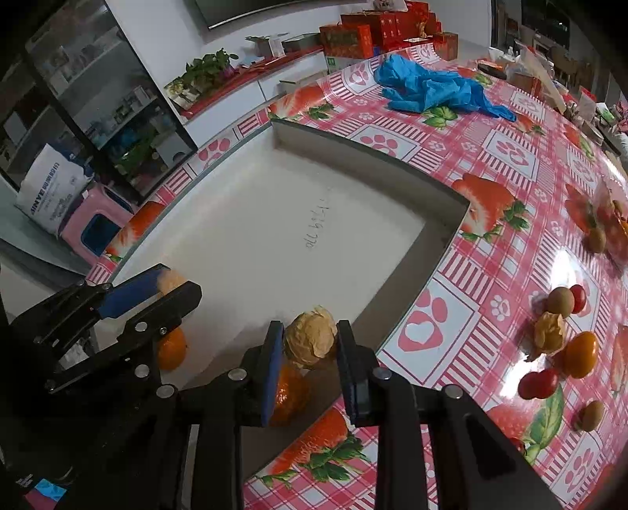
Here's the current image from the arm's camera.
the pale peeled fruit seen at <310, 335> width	1.1 inches
